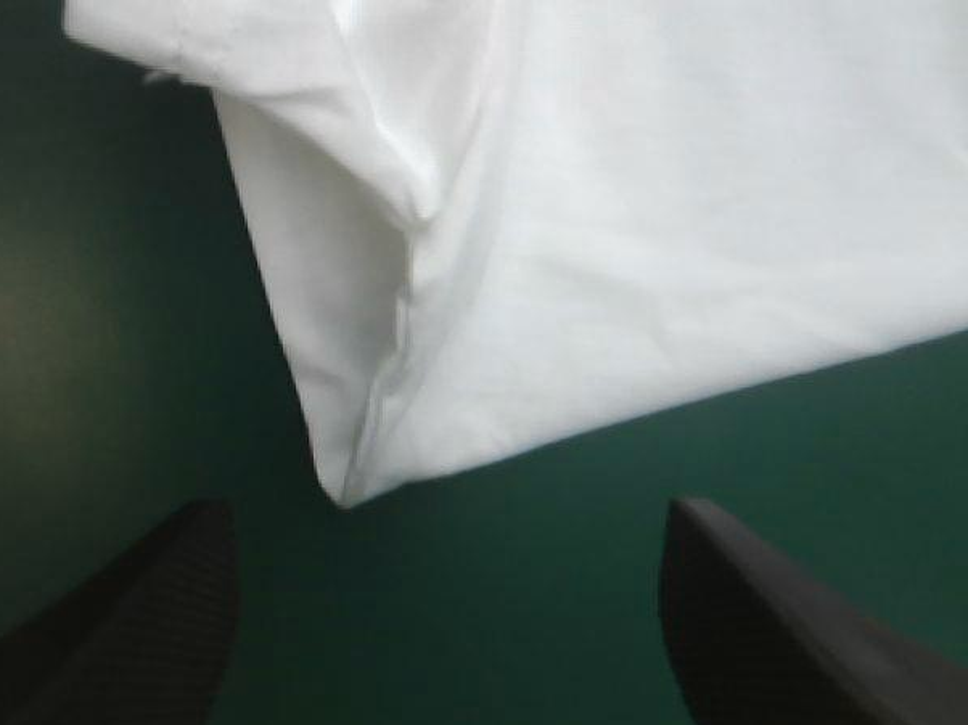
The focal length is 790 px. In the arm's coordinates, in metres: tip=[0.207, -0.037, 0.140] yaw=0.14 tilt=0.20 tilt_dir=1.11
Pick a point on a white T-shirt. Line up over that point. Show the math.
White T-shirt: pixel (544, 221)
Spot straight below the gripper: (426, 448)
Offset right in the image: about 0.026 m
Offset up in the image: about 0.047 m
Image right, in the arm's axes = (cos(yaw), sin(yaw)) = (cos(0.14), sin(0.14)) = (0.990, 0.140)
Image up, in the arm's axes = (-sin(yaw), cos(yaw)) = (-0.140, 0.990)
Move = offset right * image right + offset up * image up = 0.026 * (0.990, 0.140) + 0.047 * (-0.140, 0.990) = (0.019, 0.050) m
Target = tip + move = (0.207, -0.037) + (0.019, 0.050) = (0.226, 0.013) m
Distance to move = sqrt(0.019^2 + 0.050^2) = 0.053 m
Already lined up (within 0.02 m)? 0.053 >= 0.02, so no
